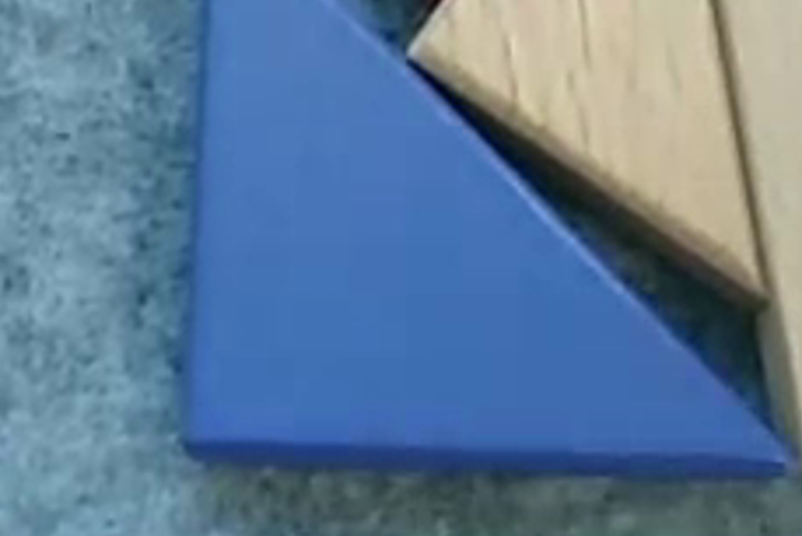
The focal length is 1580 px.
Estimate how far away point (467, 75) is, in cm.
12.1
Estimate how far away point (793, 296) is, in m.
0.118
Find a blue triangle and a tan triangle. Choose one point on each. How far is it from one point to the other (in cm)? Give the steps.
Blue triangle: pixel (397, 313), depth ≈ 12.0 cm
Tan triangle: pixel (576, 33), depth ≈ 12.0 cm
Gap in the image plane ≈ 2.5 cm
Depth gap = 12.0 − 12.0 = 0.0 cm
Total distance = √(gap in the image plane² + depth gap²) = √(2.5² + 0.0²) = 2.5 cm
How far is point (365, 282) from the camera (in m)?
0.120
